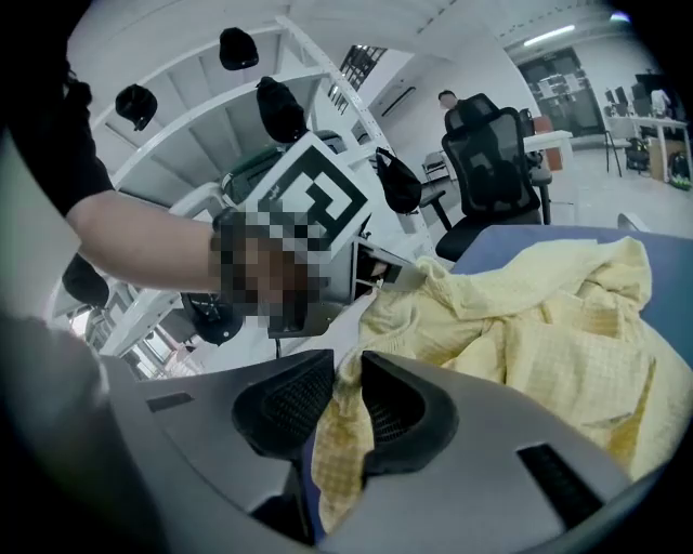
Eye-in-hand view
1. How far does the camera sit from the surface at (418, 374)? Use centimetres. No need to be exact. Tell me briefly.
The camera is 7 centimeters from the surface at (418, 374).
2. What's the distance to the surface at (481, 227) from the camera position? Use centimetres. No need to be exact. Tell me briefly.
The camera is 74 centimeters from the surface at (481, 227).
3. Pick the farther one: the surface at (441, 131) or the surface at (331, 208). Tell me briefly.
The more distant is the surface at (441, 131).
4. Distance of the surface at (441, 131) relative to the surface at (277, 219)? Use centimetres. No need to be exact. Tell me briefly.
Somewhere around 433 centimeters.
